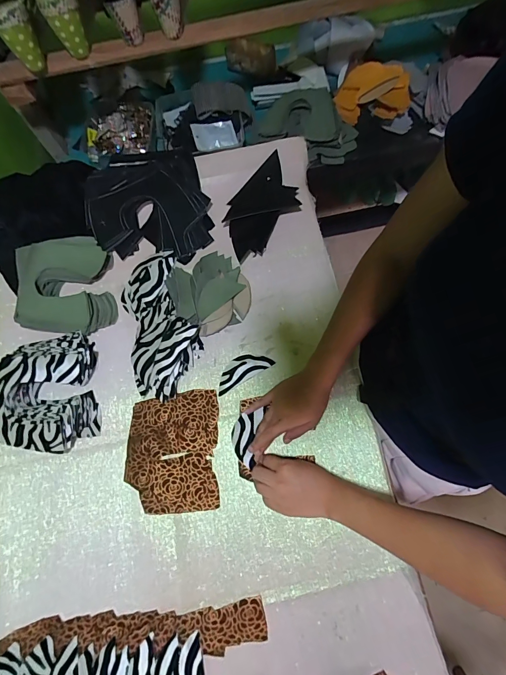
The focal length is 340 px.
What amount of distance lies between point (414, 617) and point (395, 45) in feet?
4.26

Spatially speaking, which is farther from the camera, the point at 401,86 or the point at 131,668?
the point at 401,86

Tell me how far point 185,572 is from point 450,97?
109.8 cm

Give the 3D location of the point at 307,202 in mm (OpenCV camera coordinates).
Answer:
(106, -263, 660)

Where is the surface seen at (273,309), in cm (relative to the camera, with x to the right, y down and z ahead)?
(3.6, -5.0, 59.5)

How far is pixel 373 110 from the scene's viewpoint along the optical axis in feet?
2.70

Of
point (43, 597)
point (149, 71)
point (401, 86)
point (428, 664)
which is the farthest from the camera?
point (149, 71)

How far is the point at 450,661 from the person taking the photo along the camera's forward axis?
105.8 cm

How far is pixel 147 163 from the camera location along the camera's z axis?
64.5 centimetres

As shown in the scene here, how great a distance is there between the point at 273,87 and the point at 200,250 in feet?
1.77

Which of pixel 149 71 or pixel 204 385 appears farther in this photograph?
pixel 149 71

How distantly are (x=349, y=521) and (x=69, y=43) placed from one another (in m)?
0.87

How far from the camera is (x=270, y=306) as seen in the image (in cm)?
59.6

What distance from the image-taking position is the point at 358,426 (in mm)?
525

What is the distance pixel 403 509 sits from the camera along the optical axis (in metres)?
0.40

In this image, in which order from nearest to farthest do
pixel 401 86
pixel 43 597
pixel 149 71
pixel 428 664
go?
pixel 428 664, pixel 43 597, pixel 401 86, pixel 149 71

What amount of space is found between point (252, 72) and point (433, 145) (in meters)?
0.51

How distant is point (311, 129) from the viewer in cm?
83.0

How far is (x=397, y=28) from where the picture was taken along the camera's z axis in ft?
3.11

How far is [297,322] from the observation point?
58.7 cm

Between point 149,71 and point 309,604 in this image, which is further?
point 149,71

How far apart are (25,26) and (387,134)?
754 mm

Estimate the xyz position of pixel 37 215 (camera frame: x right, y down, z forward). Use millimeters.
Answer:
(-383, -217, 602)
